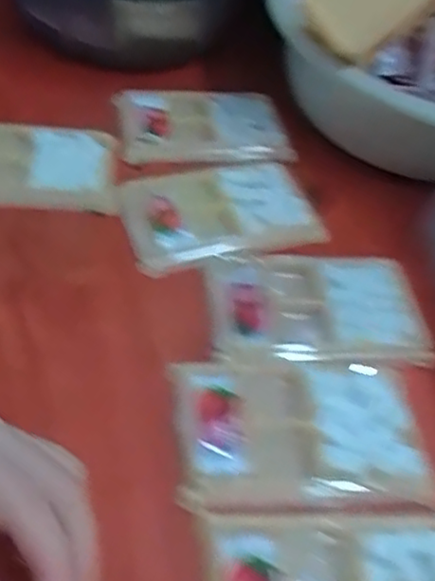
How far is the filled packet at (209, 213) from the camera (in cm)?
46.7
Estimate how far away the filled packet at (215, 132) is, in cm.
53.3
